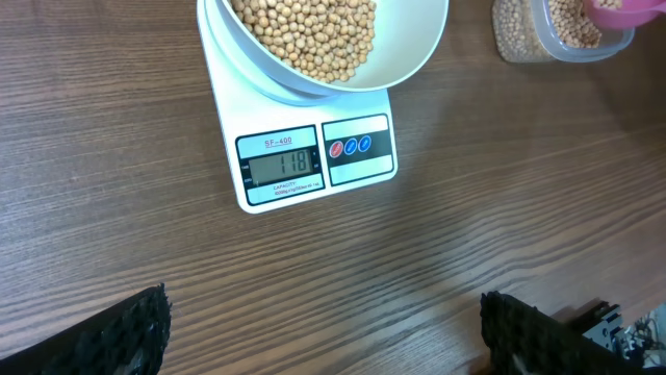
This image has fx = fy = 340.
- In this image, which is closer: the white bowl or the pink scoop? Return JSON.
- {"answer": "white bowl"}
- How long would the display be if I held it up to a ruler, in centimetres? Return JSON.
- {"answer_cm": 5.1}
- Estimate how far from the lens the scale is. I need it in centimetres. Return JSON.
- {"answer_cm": 28.2}
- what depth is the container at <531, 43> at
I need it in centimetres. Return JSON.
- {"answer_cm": 35.5}
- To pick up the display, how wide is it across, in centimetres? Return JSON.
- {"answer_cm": 2.0}
